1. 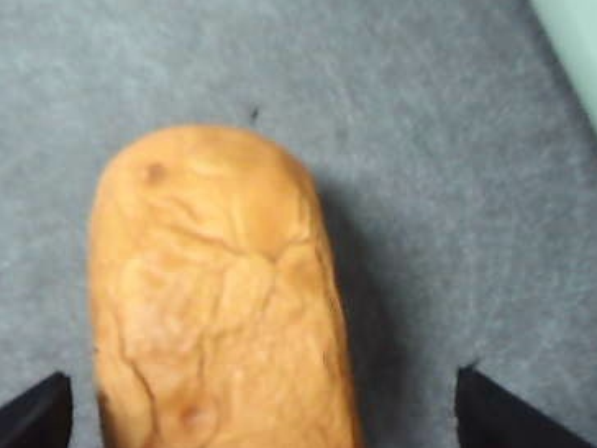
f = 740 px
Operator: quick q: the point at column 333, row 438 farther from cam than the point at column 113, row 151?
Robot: no
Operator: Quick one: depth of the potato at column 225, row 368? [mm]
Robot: 120 millimeters
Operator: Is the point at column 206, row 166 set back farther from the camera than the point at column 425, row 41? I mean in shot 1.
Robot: no
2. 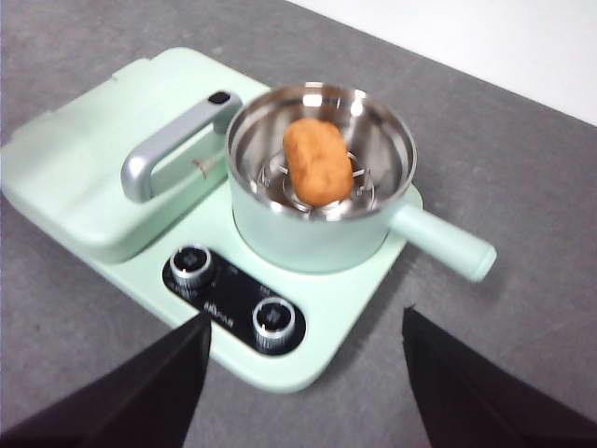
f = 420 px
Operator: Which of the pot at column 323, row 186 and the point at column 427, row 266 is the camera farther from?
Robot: the point at column 427, row 266
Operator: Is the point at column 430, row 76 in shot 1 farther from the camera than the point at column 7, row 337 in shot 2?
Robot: no
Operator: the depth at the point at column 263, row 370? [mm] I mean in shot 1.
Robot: 121 millimeters
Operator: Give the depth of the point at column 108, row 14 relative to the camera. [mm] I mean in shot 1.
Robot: 194 millimeters
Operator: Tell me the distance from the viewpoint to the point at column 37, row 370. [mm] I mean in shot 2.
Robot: 357 millimeters
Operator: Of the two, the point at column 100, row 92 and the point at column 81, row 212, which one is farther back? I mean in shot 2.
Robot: the point at column 100, row 92
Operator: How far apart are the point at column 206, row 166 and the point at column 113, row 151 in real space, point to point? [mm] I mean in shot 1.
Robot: 58 millimeters
